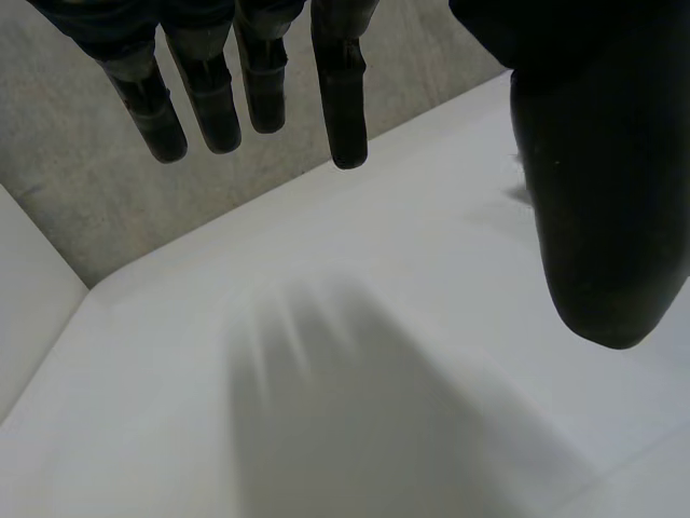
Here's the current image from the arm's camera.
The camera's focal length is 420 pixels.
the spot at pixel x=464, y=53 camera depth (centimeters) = 62.0
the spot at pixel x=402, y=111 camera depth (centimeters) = 62.5
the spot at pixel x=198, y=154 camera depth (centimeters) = 56.7
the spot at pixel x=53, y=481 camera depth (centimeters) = 22.8
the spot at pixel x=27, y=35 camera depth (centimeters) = 47.4
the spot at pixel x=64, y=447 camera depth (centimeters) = 25.3
